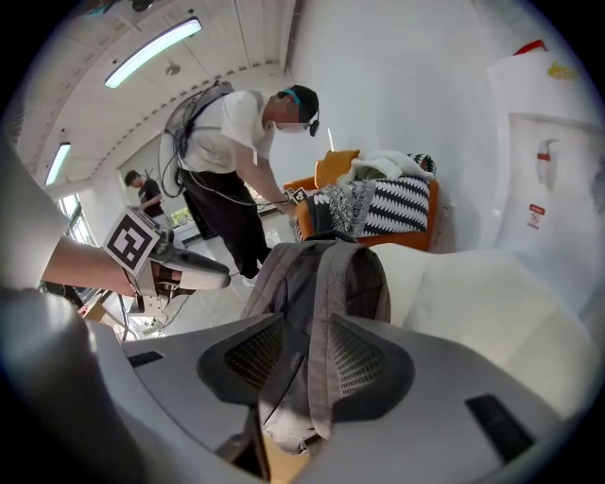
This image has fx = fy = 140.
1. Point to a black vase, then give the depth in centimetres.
not visible
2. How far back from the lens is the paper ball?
paper ball not found
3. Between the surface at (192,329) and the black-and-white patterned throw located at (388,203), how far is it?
126.8 cm
